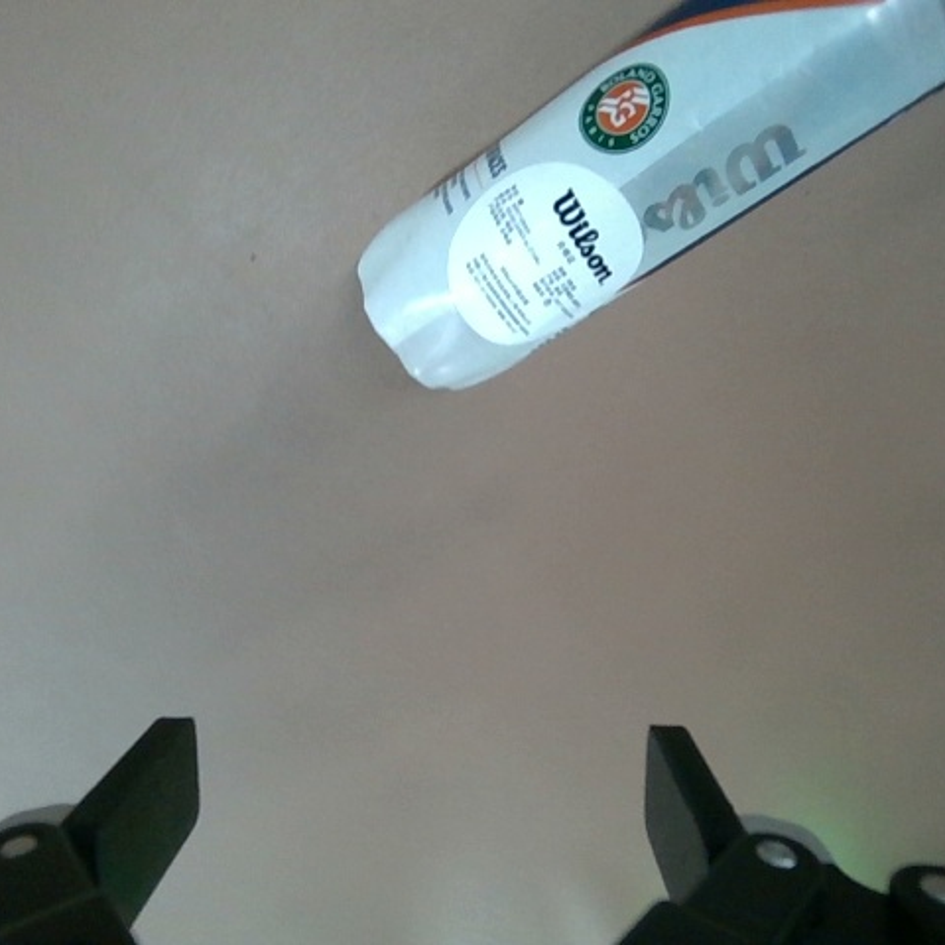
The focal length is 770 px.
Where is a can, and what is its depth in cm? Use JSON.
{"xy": [733, 97], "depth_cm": 23.7}
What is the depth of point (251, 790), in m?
0.57
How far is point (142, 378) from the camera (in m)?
0.39
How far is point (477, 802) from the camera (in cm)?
55.0
